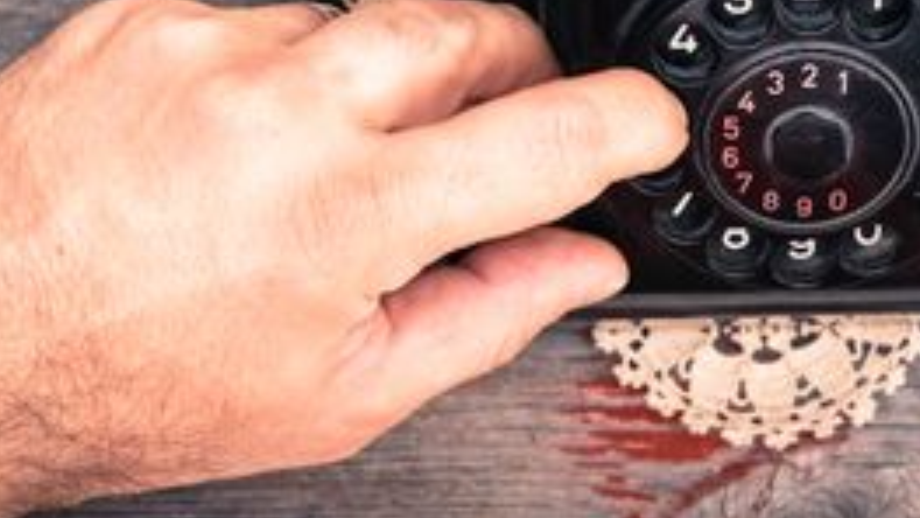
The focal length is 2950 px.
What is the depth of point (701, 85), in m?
0.663
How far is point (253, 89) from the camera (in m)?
0.634
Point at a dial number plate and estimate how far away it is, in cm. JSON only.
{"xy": [806, 141], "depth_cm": 66.0}
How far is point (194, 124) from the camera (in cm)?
63.4
